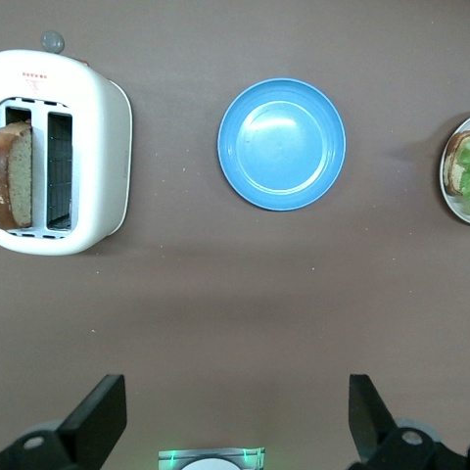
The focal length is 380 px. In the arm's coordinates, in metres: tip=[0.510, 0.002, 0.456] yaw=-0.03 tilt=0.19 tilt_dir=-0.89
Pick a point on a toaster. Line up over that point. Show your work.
Toaster: pixel (77, 112)
Going straight down, the gripper lands at: (219, 211)
Error right in the image ~ -0.150 m
Error up in the image ~ 0.141 m
Image right, in the arm's axes = (cos(yaw), sin(yaw)) = (cos(-0.03), sin(-0.03)) = (1.000, -0.030)
Image up, in the arm's axes = (-sin(yaw), cos(yaw)) = (0.030, 1.000)
Move = error right * image right + error up * image up = -0.150 * (1.000, -0.030) + 0.141 * (0.030, 1.000) = (-0.146, 0.145) m
Goal = tip + move = (0.510, 0.002) + (-0.146, 0.145) = (0.364, 0.147) m
Length of the move = sqrt((-0.146)**2 + 0.145**2) = 0.206 m
Already lined up (within 0.02 m)? 0.206 >= 0.02, so no
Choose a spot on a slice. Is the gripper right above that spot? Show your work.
Slice: pixel (8, 149)
Going straight down, the gripper lands at: (219, 211)
Error right in the image ~ -0.201 m
Error up in the image ~ 0.103 m
Image right, in the arm's axes = (cos(yaw), sin(yaw)) = (cos(-0.03), sin(-0.03)) = (1.000, -0.030)
Image up, in the arm's axes = (-sin(yaw), cos(yaw)) = (0.030, 1.000)
Move = error right * image right + error up * image up = -0.201 * (1.000, -0.030) + 0.103 * (0.030, 1.000) = (-0.198, 0.109) m
Goal = tip + move = (0.510, 0.002) + (-0.198, 0.109) = (0.312, 0.111) m
Length of the move = sqrt((-0.198)**2 + 0.109**2) = 0.226 m
Lined up (within 0.02 m)? 0.226 >= 0.02, so no
